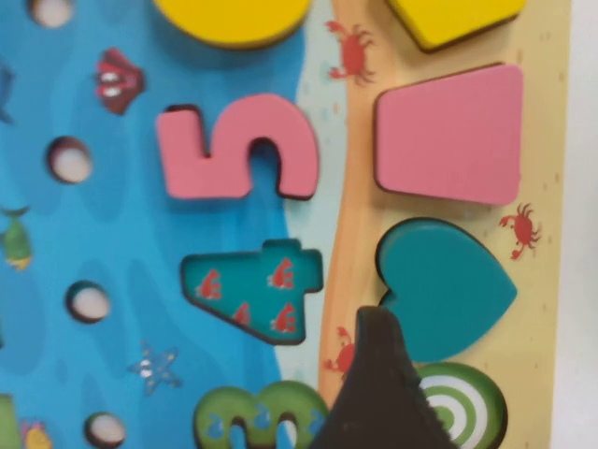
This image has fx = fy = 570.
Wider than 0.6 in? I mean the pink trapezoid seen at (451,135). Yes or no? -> yes
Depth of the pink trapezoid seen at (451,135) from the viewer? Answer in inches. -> about 5.2 in
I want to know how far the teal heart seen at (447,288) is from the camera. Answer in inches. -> about 5.5 in
